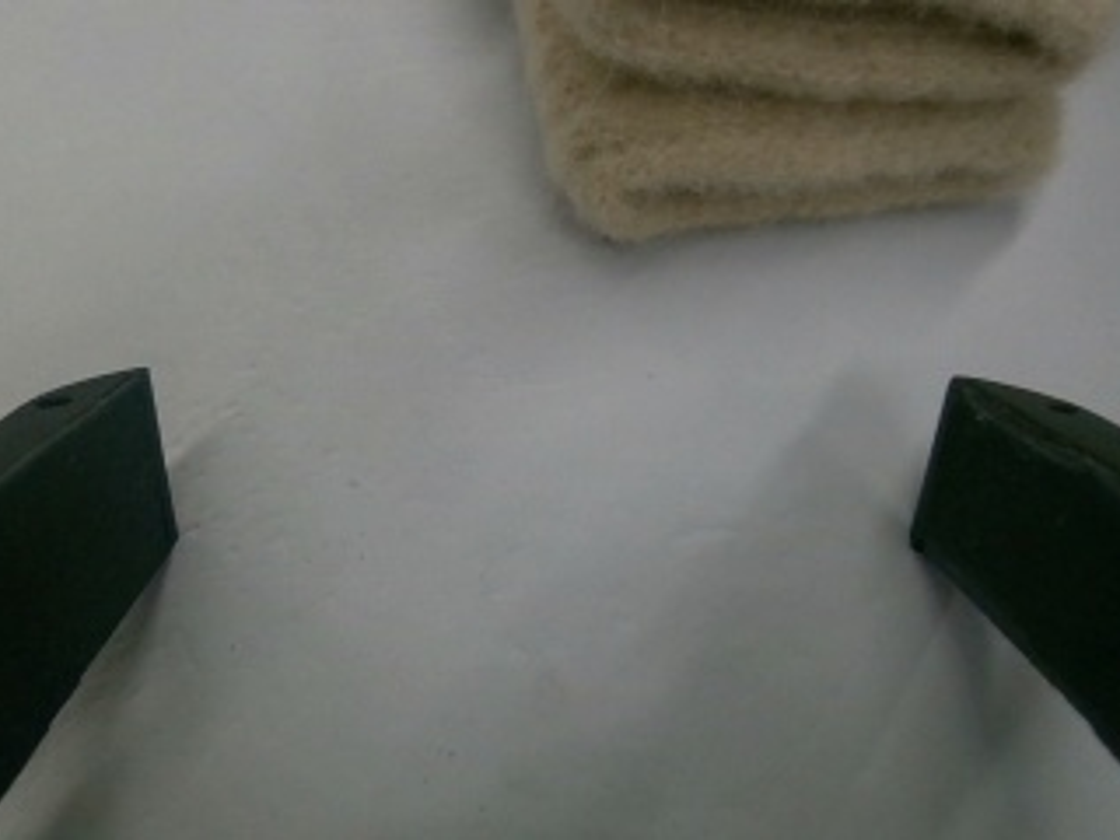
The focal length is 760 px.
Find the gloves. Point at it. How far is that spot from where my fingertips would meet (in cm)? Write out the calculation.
Where the fingertips would meet: pixel (561, 433), depth ≈ 11.2 cm
Gloves: pixel (820, 106), depth ≈ 10.4 cm
Forward = object depth − fingertip depth = 10.4 − 11.2 = -0.8 cm
Right of the fingertips ≈ 3.5 cm
Down from the fingertips ≈ -4.5 cm
Total distance = √(forward² + right² + down²) = √((-0.8)² + 3.5² + (-4.5)²) = 5.8 cm
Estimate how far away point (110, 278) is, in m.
0.11
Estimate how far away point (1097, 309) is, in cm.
11.2
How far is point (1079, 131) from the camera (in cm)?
12.7
